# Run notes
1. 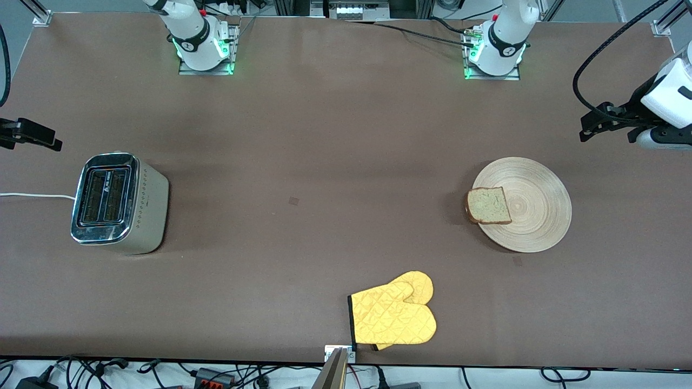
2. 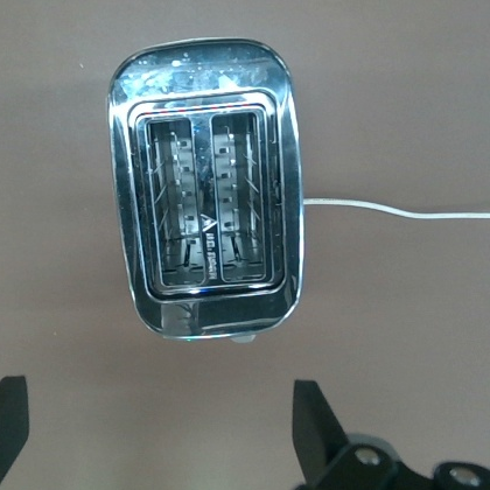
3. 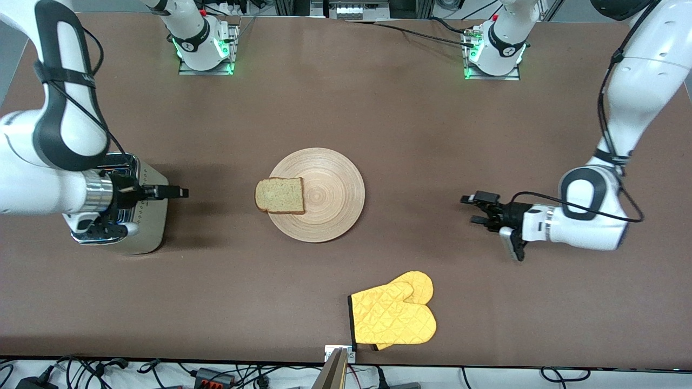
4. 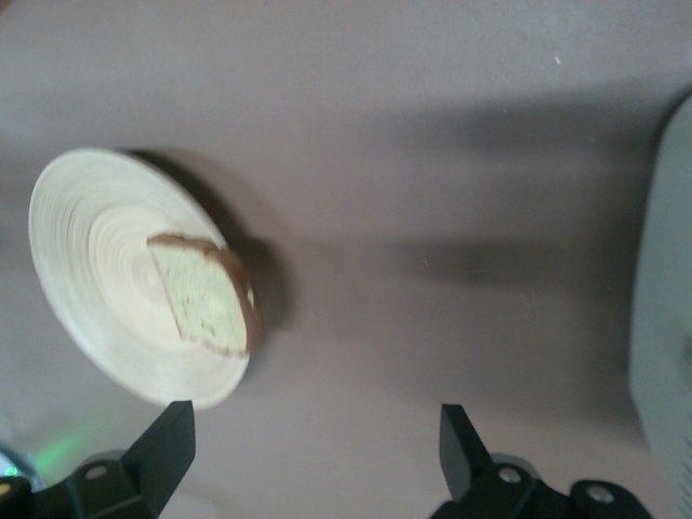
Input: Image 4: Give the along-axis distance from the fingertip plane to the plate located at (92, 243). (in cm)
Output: 32.4 centimetres
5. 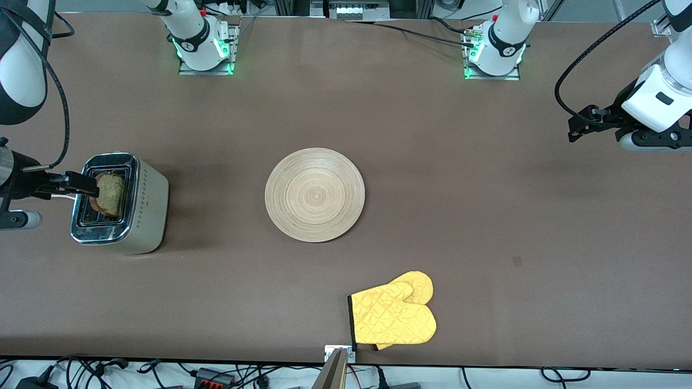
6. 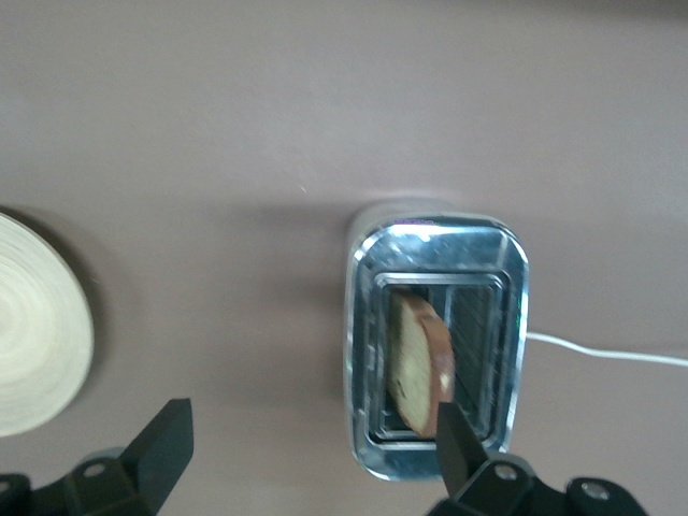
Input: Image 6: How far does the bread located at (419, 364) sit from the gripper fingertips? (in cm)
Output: 17.6 centimetres
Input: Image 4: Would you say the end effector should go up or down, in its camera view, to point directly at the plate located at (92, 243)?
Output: Up
